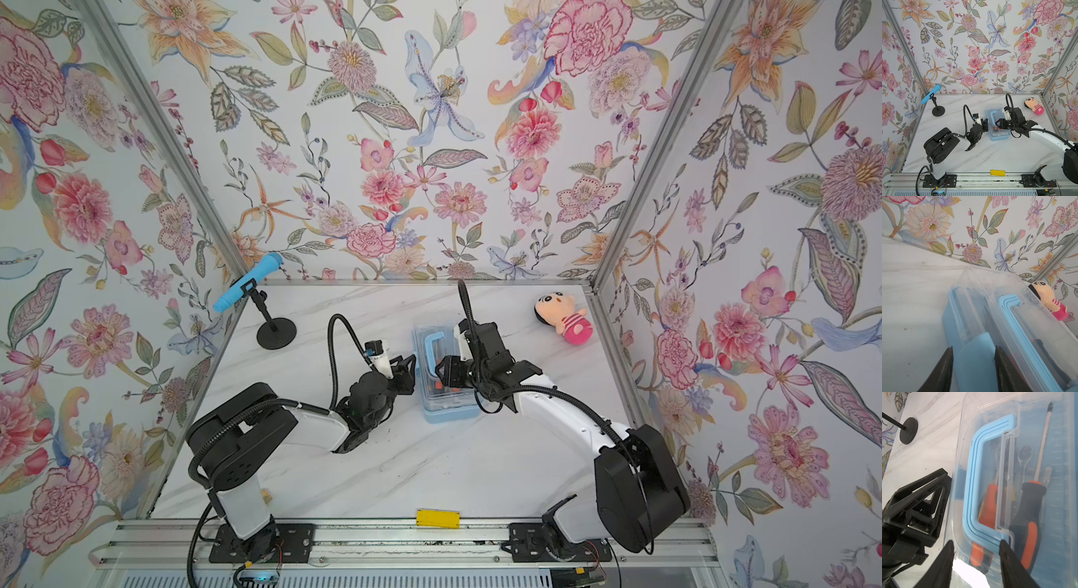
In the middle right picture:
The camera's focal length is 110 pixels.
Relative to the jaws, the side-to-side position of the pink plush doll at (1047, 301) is 29.0 cm right.
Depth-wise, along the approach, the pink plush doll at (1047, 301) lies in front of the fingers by 30.7 cm.
